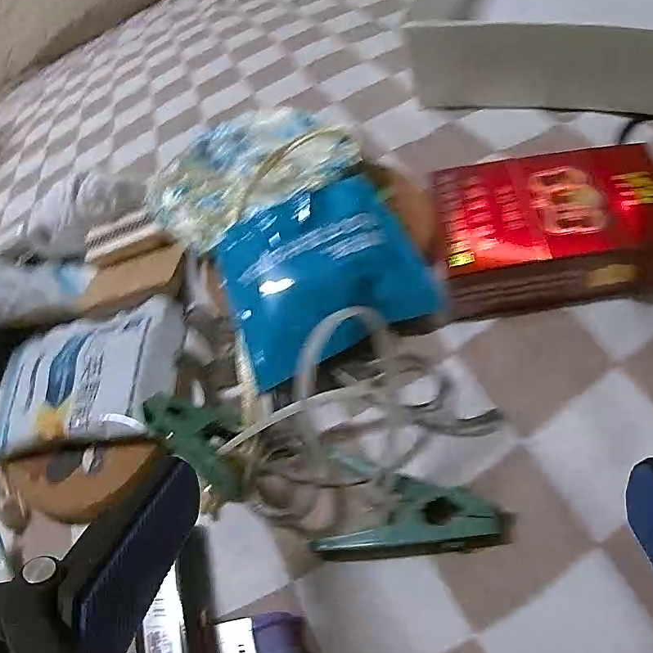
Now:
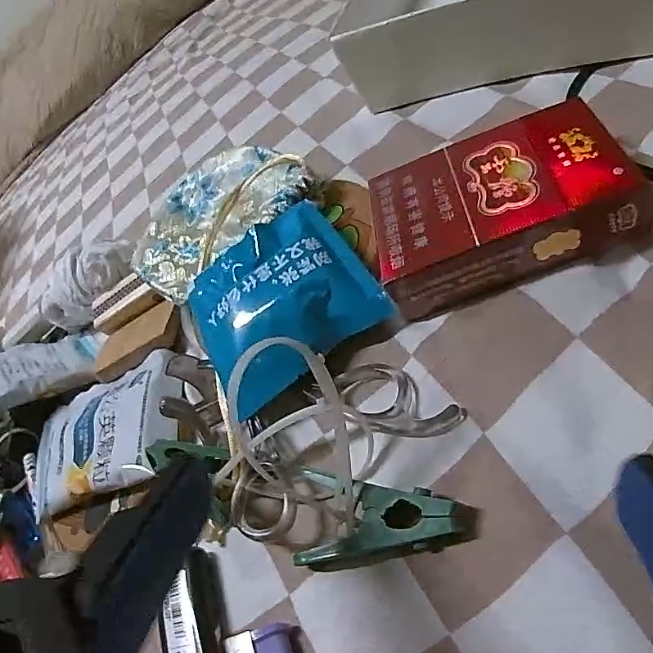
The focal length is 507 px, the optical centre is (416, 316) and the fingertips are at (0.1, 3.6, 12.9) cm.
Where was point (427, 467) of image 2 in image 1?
[462, 466]
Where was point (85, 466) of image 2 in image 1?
[60, 407]
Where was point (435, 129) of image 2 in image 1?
[486, 138]
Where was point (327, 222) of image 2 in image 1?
[380, 203]
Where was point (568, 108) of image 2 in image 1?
[634, 151]
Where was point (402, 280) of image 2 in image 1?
[458, 277]
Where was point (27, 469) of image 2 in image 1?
out of view
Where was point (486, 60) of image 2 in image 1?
[544, 85]
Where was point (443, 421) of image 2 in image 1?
[483, 424]
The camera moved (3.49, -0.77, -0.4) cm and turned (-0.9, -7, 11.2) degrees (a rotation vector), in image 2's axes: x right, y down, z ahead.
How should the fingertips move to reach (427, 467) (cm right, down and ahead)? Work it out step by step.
In image 1: (462, 466)
Lens distortion: small
With the camera's turn undone = (462, 466) rotated by (0.9, 7, -11.2) degrees = (553, 443)
Parallax in x = 553 - 427 = 126 px
Pixels from centre = 553 - 416 = 137 px
Depth = (focal length · move right - pixels from centre · move ahead) / parallax = (507 · 3.49 - 137 · (-0.4)) / 126 = (1769.43 - (-54.8)) / 126 = 1824.23 / 126 = 14.5 cm
Right of the camera = (x - centre x) · depth / focal length = (427 - 416) · 14.5 / 507 = 0.3 cm
Down from the camera = (y - centre y) · depth / focal length = (467 - 316) · 14.5 / 507 = 4.3 cm
Offset = (right, down, depth) - fingertips = (0.3, 4.3, 14.5) - (0.1, 3.6, 12.9) = (0.2, 0.7, 1.6) cm
Between the fingers? maybe
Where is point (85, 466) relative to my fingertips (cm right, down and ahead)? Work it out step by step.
In image 1: (60, 407)
Lens distortion: too large to triangulate
Estimated depth ≈ 17.7 cm
Right of the camera ≈ -14.2 cm
Down from the camera ≈ 6.4 cm
Offset = (right, down, depth) - fingertips = (-14.2, 6.4, 17.7) - (0.1, 3.6, 12.9) = (-14.3, 2.8, 4.8) cm
Between the fingers? no
